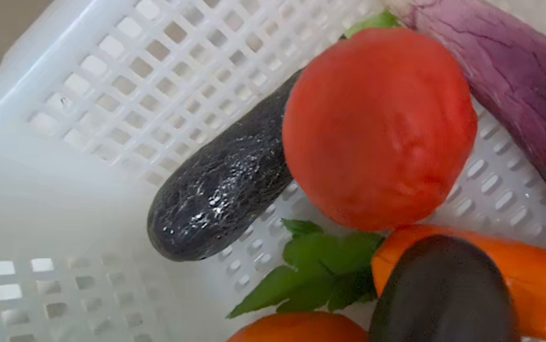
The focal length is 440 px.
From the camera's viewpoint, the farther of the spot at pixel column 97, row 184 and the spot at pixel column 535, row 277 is the spot at pixel column 97, row 184.
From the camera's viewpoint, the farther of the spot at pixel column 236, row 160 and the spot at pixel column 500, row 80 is the spot at pixel column 236, row 160.
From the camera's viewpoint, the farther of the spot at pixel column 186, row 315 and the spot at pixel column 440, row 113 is the spot at pixel column 186, row 315.
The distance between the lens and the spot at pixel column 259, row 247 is 9.3 in.
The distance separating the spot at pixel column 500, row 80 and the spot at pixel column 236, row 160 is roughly 4.7 in.
